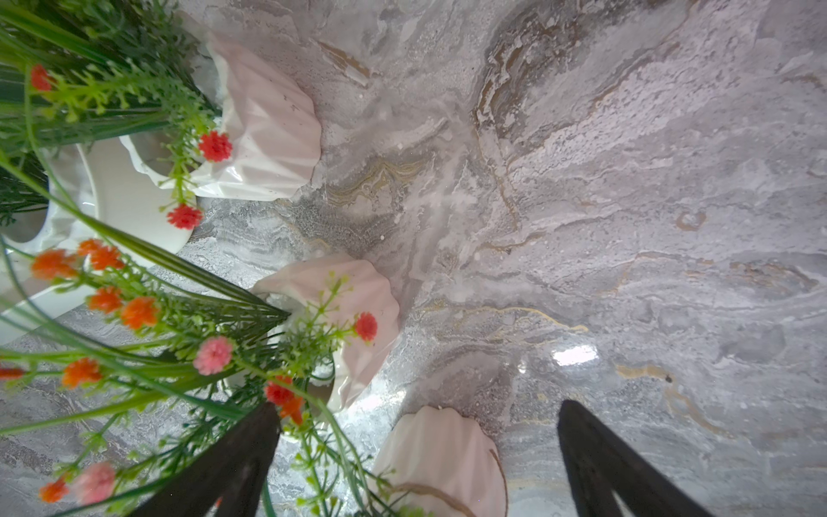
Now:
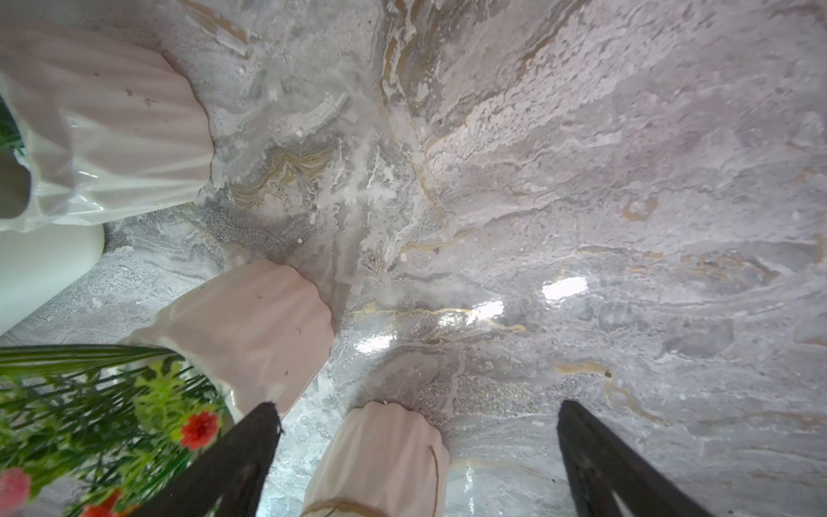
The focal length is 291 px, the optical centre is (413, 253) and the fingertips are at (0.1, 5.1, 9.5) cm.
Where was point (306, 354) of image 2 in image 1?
[375, 344]
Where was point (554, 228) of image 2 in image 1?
[617, 234]
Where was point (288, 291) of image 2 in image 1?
[371, 277]
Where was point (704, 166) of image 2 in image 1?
[742, 187]
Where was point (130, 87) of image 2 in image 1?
[286, 94]
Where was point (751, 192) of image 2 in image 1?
[783, 210]
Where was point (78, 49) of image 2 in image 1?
[261, 63]
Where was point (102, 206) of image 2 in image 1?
[243, 179]
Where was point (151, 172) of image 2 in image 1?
[282, 160]
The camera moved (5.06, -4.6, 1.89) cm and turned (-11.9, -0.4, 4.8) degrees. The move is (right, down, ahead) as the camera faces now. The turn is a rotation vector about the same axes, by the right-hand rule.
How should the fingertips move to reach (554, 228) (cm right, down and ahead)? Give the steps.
In image 1: (617, 234)
Lens distortion: small
Without the rotation = (617, 234) rotated by (11.9, 0.4, -4.8) degrees = (624, 153)
Disparity in y = 153 − 228 = -75 px
Pixels from centre = 153 − 253 = -100 px
Depth = (focal length × move down − pixels from centre × move ahead) ÷ disparity = (291 × (-4.6) − (-100) × 1.89) ÷ (-75) = (-1338.6 − (-189)) ÷ (-75) = -1149.6 ÷ (-75) = 15.3 cm
Right of the camera = (x − centre x) × depth ÷ focal length = (554 − 413) × 15.3 ÷ 291 = 7.4 cm
Down from the camera = (y − centre y) × depth ÷ focal length = (228 − 253) × 15.3 ÷ 291 = -1.3 cm
Offset = (right, down, depth) − fingertips = (7.4, -1.3, 15.3) − (0.1, 5.1, 9.5) = (7.3, -6.4, 5.8) cm
Between the fingers? no
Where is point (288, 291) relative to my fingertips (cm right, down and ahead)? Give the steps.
In image 1: (371, 277)
Lens distortion: small
Without the rotation = (371, 277) rotated by (11.9, 0.4, -4.8) degrees = (373, 220)
Disparity in x = 373 − 288 = 85 px
Pixels from centre = 373 − 413 = -40 px
Depth = (focal length × move right − pixels from centre × move ahead) ÷ disparity = (291 × 5.06 − (-40) × 1.89) ÷ 85 = (1472.46 − (-75.6)) ÷ 85 = 1548.06 ÷ 85 = 18.2 cm
Right of the camera ≈ -7.9 cm
Down from the camera ≈ 2.2 cm
Offset = (right, down, depth) − fingertips = (-7.9, 2.2, 18.2) − (0.1, 5.1, 9.5) = (-8.0, -2.9, 8.7) cm
Between the fingers? no
